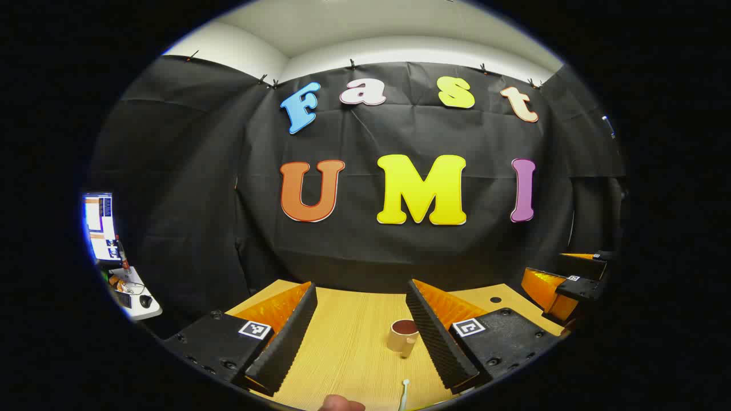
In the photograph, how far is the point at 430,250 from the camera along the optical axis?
24.14 inches

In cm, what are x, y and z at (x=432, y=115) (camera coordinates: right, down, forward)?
(28.0, -44.0, 61.6)

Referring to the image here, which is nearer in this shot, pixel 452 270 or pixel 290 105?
pixel 452 270

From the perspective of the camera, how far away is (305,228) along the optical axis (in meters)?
0.69

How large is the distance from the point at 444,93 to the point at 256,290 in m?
1.36

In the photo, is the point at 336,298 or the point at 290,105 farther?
the point at 290,105

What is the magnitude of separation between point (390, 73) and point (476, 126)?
0.50 meters

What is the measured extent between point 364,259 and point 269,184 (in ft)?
1.73

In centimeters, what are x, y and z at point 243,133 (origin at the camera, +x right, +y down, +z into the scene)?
(-59.2, -42.6, 68.5)

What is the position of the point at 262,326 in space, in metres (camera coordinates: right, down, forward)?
(-0.051, 0.067, 0.063)

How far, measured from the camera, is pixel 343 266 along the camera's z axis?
664 millimetres

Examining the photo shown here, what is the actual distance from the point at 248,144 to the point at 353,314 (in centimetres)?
91.3

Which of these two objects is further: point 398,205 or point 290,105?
point 290,105

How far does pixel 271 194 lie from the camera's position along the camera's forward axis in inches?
27.86

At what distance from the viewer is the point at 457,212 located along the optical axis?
0.60 metres

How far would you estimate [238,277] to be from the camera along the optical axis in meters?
0.64

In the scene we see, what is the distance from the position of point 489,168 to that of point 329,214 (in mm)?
672

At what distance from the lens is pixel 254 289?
0.70 meters

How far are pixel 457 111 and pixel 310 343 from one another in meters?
1.07

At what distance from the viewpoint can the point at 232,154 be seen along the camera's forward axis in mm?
647

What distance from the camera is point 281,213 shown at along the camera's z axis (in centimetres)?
70.7
